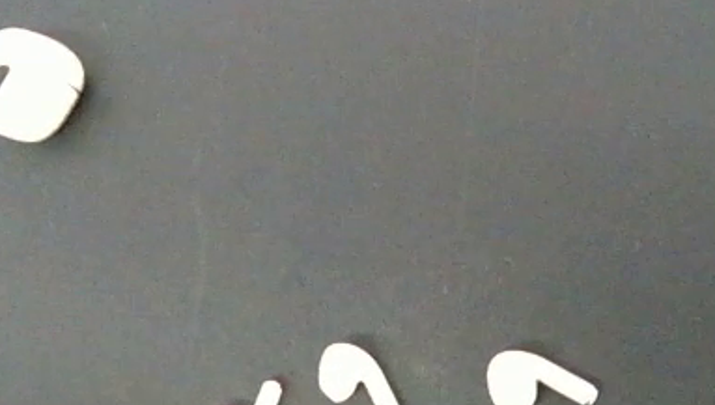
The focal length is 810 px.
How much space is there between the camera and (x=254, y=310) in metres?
0.286

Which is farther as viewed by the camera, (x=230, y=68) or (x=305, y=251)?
(x=230, y=68)

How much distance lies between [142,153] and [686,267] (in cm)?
21.2

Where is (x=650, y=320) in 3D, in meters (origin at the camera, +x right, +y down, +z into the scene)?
(0.088, 0.035, 0.238)

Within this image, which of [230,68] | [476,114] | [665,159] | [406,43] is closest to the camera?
[665,159]

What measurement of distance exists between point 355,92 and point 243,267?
7.8 centimetres

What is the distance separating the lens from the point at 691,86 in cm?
26.5

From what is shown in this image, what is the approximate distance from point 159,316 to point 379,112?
0.111 m

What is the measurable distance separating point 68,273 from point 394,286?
0.137 metres

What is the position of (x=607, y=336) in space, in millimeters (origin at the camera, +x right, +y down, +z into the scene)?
(76, 41, 241)

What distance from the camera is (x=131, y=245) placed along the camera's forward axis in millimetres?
317

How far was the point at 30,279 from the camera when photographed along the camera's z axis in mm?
328

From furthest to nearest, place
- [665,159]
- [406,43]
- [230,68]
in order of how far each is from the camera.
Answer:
[230,68] > [406,43] > [665,159]

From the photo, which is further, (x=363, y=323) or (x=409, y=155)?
(x=409, y=155)

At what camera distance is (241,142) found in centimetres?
31.9

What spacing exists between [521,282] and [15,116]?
8.68 inches

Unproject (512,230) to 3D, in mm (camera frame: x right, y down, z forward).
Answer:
(51, 10, 265)

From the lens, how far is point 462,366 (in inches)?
9.94

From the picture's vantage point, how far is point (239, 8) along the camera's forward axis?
348mm

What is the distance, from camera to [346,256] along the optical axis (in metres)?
0.283

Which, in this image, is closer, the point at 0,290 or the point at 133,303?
the point at 133,303

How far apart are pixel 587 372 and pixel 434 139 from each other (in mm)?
99

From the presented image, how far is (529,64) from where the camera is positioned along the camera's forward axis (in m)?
0.288
